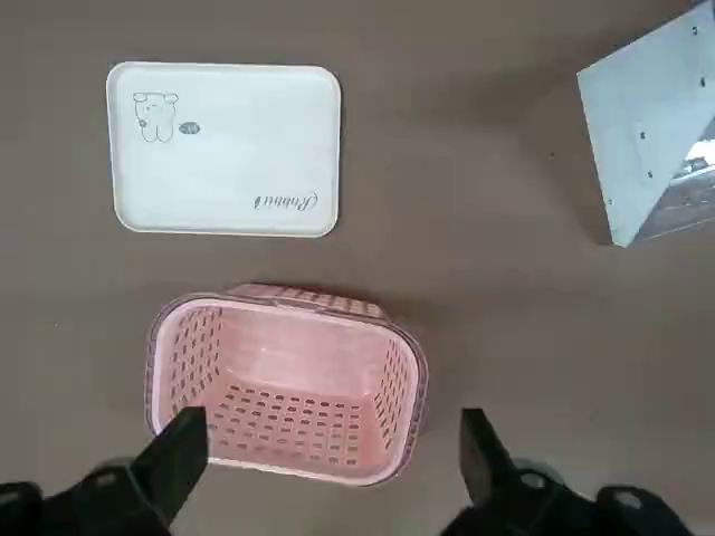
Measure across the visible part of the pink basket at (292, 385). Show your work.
Real size ≈ 29.9 cm
Edges: (148, 359), (424, 402)
Size in pixels = √((424 - 148)² + (402 - 359)²) = 279 px
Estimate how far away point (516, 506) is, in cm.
8.7
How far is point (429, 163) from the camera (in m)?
0.59
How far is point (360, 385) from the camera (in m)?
0.64
